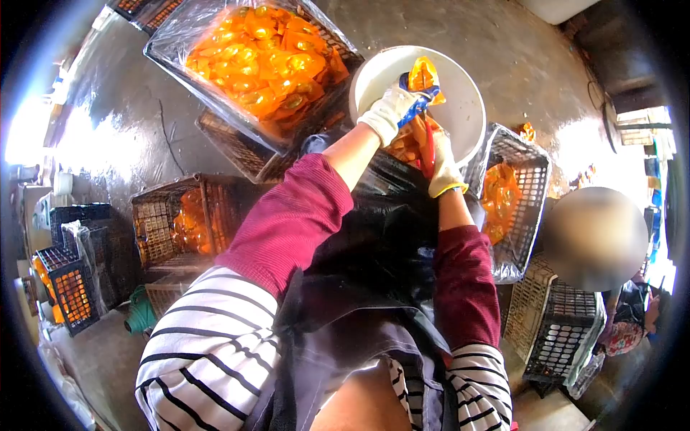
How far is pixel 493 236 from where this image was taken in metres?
0.686

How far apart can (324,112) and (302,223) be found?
32.2 centimetres

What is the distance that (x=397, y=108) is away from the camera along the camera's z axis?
0.303m

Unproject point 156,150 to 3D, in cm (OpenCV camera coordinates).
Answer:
(-94.0, -29.5, 76.0)

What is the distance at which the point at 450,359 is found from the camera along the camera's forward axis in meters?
0.185

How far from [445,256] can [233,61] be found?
0.619 metres

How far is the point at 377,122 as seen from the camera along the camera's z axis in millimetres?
301

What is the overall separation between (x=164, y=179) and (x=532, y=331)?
180.2 centimetres

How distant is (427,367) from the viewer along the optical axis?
0.569 ft

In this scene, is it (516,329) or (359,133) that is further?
(516,329)

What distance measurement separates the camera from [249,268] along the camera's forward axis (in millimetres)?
175

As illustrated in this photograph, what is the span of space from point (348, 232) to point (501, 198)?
63.5 cm

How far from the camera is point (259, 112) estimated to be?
17.42 inches

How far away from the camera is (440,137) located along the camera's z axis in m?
0.332

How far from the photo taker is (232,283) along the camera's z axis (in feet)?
0.516

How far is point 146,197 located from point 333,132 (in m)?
0.871

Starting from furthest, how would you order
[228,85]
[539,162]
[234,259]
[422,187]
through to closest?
1. [539,162]
2. [228,85]
3. [422,187]
4. [234,259]

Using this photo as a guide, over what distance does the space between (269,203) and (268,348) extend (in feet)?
0.557

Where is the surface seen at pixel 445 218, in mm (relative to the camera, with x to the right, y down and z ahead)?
(159, 13, 330)

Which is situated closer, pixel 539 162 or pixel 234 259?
pixel 234 259

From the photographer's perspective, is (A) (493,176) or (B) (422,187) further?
(A) (493,176)

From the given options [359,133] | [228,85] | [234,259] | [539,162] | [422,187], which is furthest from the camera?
[539,162]

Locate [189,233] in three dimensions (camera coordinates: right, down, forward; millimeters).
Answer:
(-654, 100, 753)
